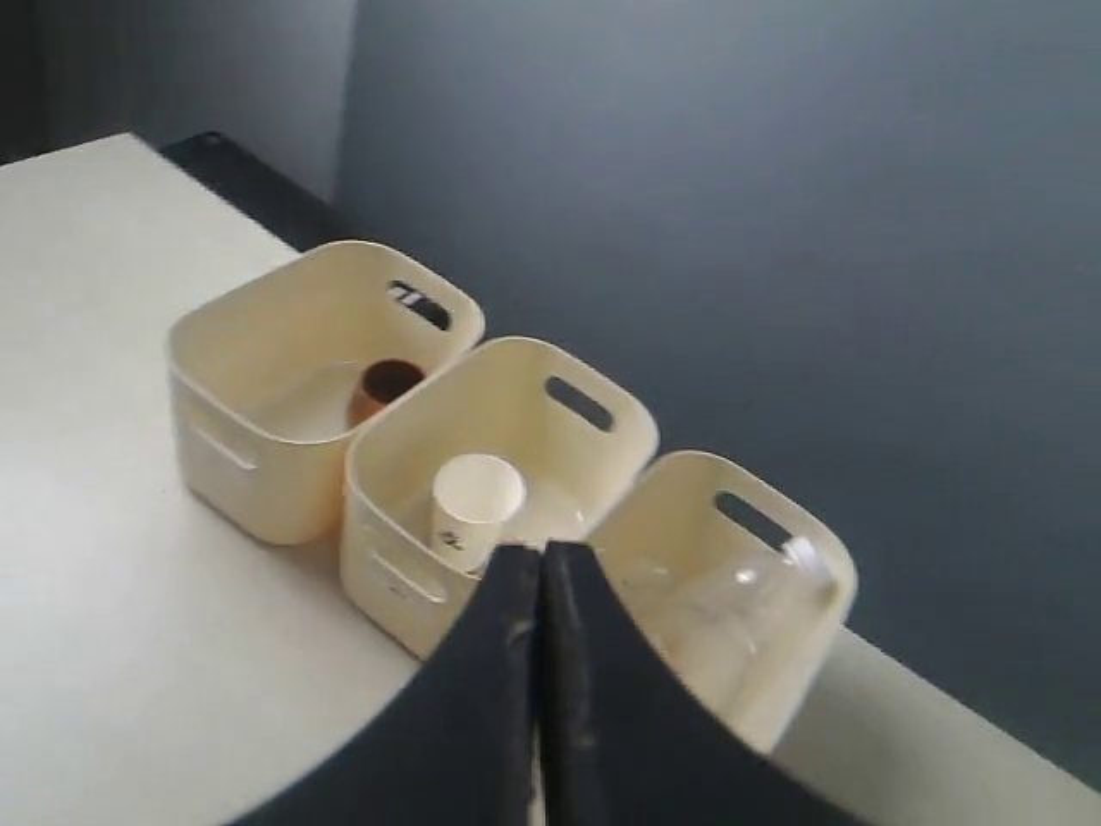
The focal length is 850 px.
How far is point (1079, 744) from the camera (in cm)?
111.6
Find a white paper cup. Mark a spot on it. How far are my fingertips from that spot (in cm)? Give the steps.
Where the fingertips would meet: pixel (544, 602), depth ≈ 12.0 cm
White paper cup: pixel (479, 491), depth ≈ 69.5 cm
Forward = object depth - fingertip depth = 69.5 - 12.0 = 57.5 cm
Right of the fingertips ≈ -5.6 cm
Down from the fingertips ≈ 6.2 cm
Straight-line distance = sqrt(forward^2 + right^2 + down^2) = sqrt(57.5^2 + (-5.6)^2 + 6.2^2) = 58.1 cm
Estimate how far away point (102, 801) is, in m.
0.54
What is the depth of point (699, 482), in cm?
72.0
